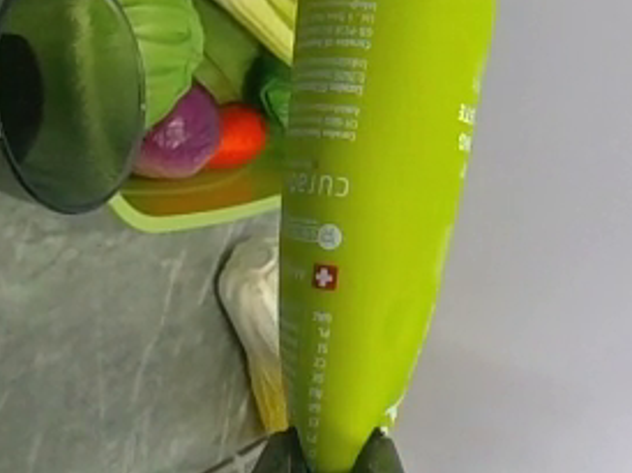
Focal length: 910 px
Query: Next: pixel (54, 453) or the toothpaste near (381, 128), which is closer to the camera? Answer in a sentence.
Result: Looking at pixel (54, 453) and the toothpaste near (381, 128), what sits nearer the lens is the toothpaste near (381, 128).
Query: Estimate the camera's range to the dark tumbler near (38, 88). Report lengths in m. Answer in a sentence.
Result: The range from the camera to the dark tumbler near (38, 88) is 0.365 meters.
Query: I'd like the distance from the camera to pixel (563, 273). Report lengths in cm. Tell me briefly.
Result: The range from the camera to pixel (563, 273) is 80.5 centimeters.
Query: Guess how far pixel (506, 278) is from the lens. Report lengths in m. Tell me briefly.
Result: The camera sees pixel (506, 278) at a depth of 0.827 meters.
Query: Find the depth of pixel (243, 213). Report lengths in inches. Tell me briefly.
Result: The distance between the lens and pixel (243, 213) is 22.2 inches.
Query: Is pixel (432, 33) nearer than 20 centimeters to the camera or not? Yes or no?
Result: yes
